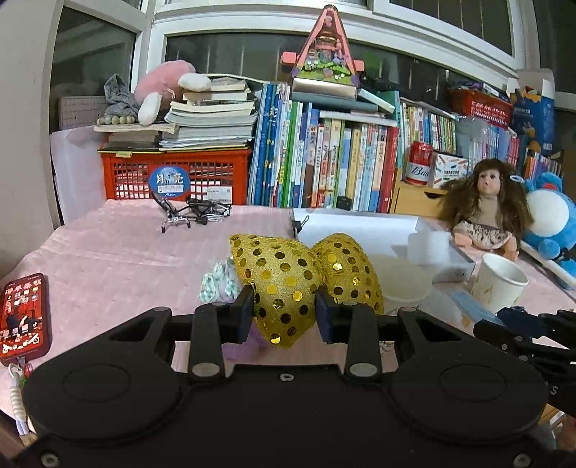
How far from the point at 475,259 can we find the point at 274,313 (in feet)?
1.669

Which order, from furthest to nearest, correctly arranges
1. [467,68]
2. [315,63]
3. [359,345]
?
[467,68] → [315,63] → [359,345]

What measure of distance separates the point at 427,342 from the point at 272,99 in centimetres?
57.8

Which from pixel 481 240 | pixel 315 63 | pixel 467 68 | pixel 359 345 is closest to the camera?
pixel 359 345

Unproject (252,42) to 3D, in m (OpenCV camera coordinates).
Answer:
(-0.112, -0.602, 0.725)

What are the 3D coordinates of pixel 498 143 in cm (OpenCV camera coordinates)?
(67.1, -26.5, 62.4)

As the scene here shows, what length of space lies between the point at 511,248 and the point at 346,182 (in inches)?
17.68

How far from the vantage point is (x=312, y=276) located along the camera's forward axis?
5.81 inches

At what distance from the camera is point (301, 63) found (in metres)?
0.597

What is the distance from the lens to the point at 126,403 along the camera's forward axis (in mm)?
41

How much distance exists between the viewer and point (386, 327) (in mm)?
91

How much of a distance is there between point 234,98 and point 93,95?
37.2 cm

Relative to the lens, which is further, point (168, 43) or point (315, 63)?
point (168, 43)

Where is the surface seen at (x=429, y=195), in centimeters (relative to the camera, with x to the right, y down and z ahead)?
(38.5, -8.4, 65.0)

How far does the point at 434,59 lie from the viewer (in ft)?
2.183

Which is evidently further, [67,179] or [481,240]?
[481,240]

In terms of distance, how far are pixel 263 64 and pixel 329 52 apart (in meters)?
0.266

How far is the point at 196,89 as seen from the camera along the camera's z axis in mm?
508

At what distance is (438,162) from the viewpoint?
2.039 feet

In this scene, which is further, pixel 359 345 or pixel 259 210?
pixel 259 210

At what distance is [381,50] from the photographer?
700 millimetres

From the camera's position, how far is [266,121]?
56.7cm

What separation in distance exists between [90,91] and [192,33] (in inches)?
15.16
